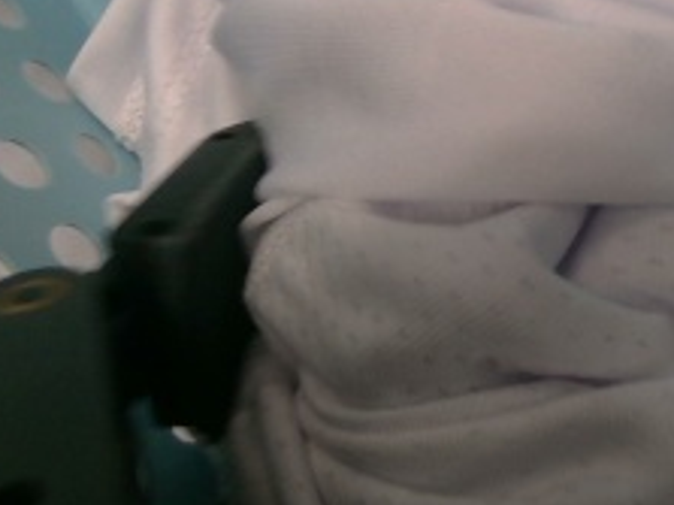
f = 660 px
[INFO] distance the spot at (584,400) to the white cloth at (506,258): 17mm
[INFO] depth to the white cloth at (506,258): 70mm
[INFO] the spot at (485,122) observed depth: 74mm
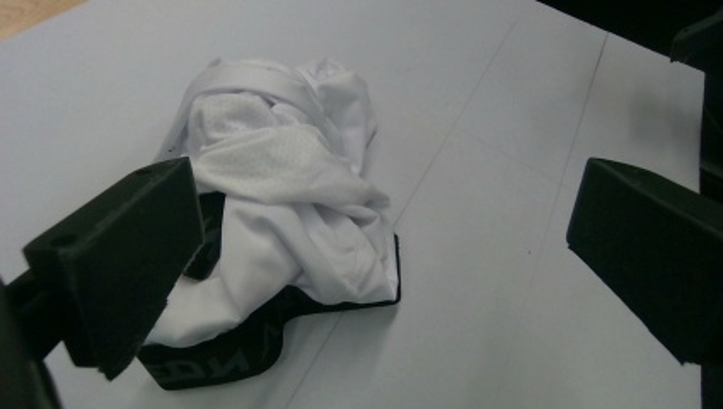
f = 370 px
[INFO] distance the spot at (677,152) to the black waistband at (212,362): 395mm
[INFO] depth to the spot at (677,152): 322mm
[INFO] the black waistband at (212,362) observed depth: 155mm
